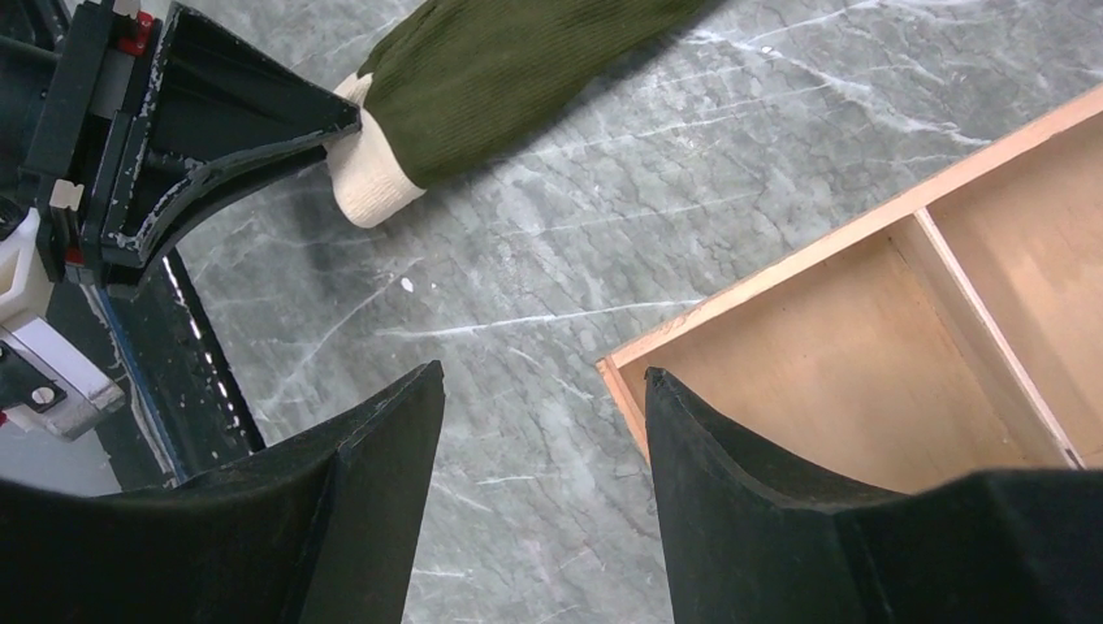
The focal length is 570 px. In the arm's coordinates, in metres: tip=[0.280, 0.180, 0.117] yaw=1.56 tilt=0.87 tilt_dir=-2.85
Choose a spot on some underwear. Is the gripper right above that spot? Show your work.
Underwear: at (520, 65)
Spot straight below the gripper: (601, 352)
Gap right in the image ≈ -0.043 m
Gap up in the image ≈ 0.116 m
Image right, in the arm's axes = (cos(yaw), sin(yaw)) = (cos(1.56), sin(1.56)) = (0.011, 1.000)
Image up, in the arm's axes = (-sin(yaw), cos(yaw)) = (-1.000, 0.011)
Move = gap right × image right + gap up × image up = -0.043 × (0.011, 1.000) + 0.116 × (-1.000, 0.011) = (-0.116, -0.042) m
New position = tip + move = (0.280, 0.180) + (-0.116, -0.042) = (0.164, 0.138) m
Length of the move = √((-0.116)² + (-0.042)²) = 0.123 m
Lined up (within 0.02 m)? 0.123 ≥ 0.02, so no
